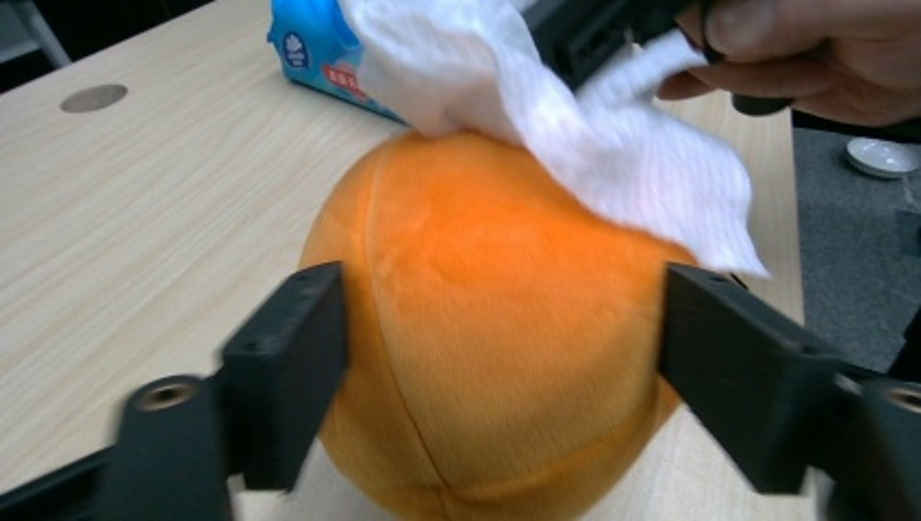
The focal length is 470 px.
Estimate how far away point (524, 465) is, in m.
0.091
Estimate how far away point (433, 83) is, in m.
0.107
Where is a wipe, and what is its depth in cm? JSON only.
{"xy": [452, 70], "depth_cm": 10.4}
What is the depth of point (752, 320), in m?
0.071
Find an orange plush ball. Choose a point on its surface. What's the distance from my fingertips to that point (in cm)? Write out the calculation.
Where the fingertips would meet: pixel (503, 287), depth ~ 11.2 cm
Orange plush ball: pixel (502, 402), depth ~ 8.1 cm
Ahead = object depth - fingertip depth = 8.1 - 11.2 = -3.1 cm
Right of the fingertips ~ -0.3 cm
Down from the fingertips ~ 1.8 cm
Distance = sqrt(ahead**2 + right**2 + down**2) = sqrt((-3.1)**2 + (-0.3)**2 + 1.8**2) = 3.6 cm
